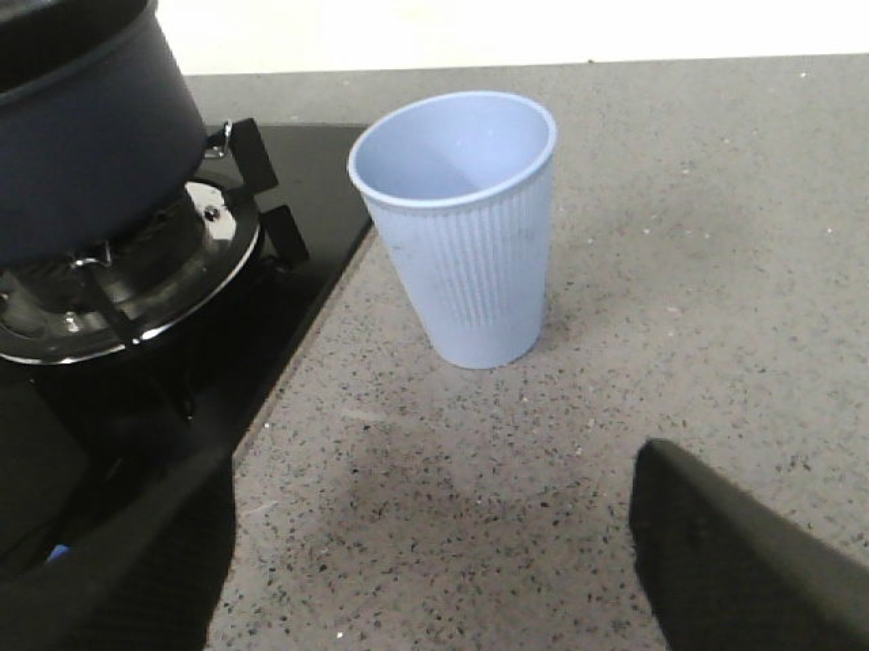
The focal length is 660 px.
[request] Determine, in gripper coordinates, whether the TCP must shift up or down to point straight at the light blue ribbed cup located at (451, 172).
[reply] up
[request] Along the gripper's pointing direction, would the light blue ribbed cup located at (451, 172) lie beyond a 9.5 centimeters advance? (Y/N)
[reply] Y
